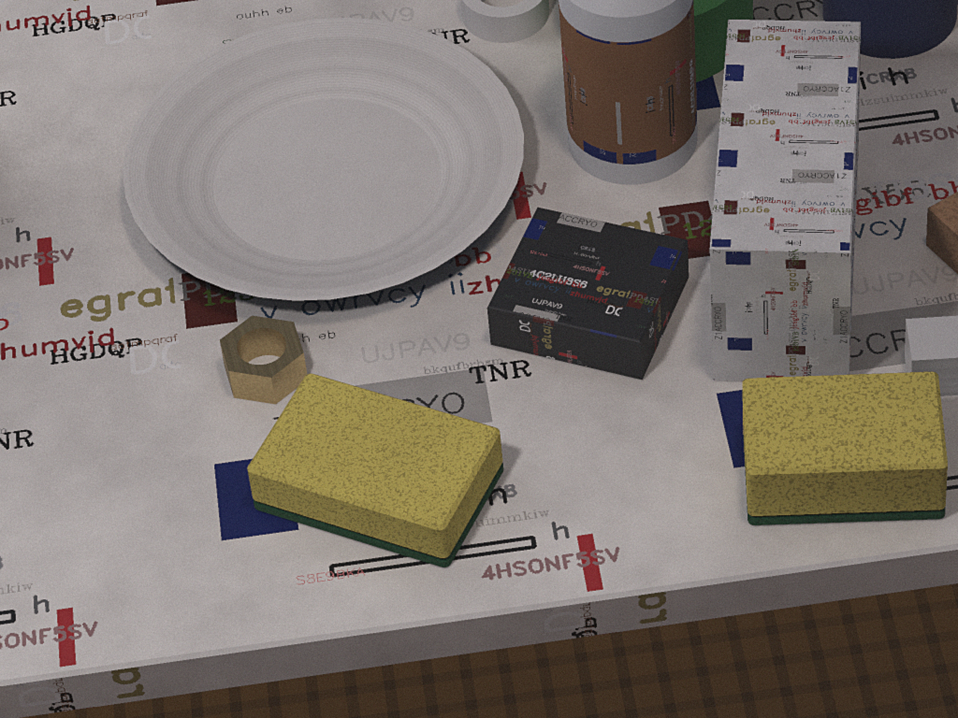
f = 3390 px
Please tell me the depth of the plate at <323, 159> as seen from the camera. (Unit: feet) Just the number. 5.9
Which is more close to camera, point <759, 637> or point <87, 691>? point <87, 691>
Is the box at <785, 200> nearer than 2.6 feet to the camera or not? no
